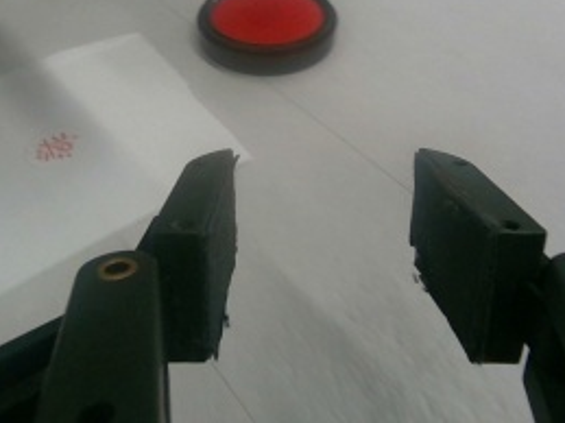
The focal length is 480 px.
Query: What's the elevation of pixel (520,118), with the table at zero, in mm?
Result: 0 mm
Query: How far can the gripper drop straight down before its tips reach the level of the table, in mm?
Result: 50 mm
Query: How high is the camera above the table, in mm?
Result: 138 mm
